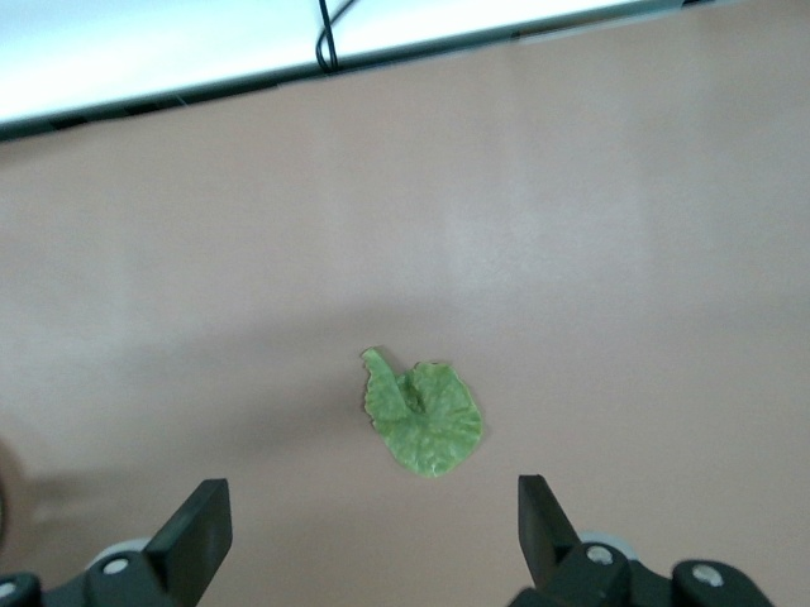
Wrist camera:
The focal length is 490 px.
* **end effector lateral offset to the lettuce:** 31 millimeters to the right
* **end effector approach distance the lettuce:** 333 millimeters
